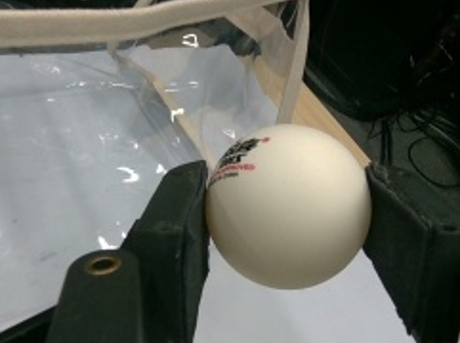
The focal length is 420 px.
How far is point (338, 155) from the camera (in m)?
0.094
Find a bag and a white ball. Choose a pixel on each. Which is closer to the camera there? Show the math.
Bag: at (29, 107), depth: about 37.3 cm
White ball: at (289, 202), depth: about 8.6 cm
Compare the depths: 8.6 < 37.3
Closer: white ball
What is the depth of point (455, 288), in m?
0.074
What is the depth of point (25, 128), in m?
0.357
